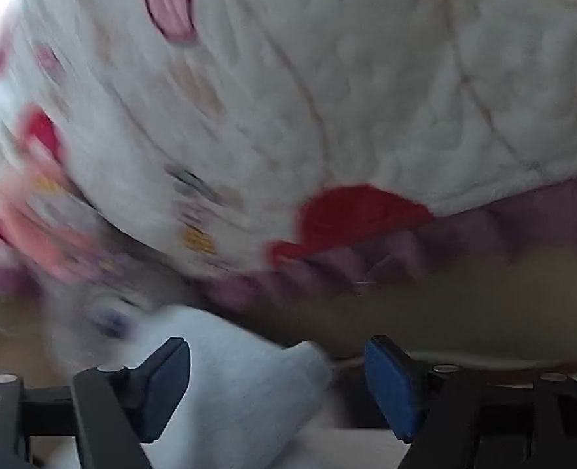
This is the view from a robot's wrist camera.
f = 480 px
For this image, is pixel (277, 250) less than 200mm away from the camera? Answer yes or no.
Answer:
No.
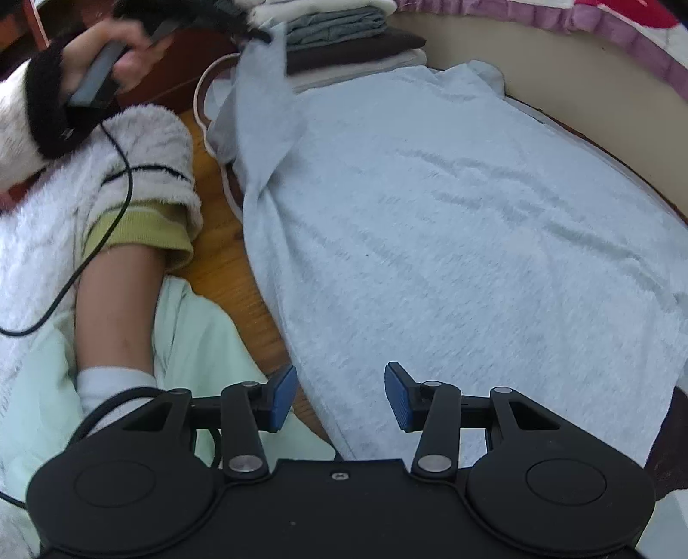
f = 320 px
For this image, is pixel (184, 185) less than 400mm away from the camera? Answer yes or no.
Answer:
Yes.
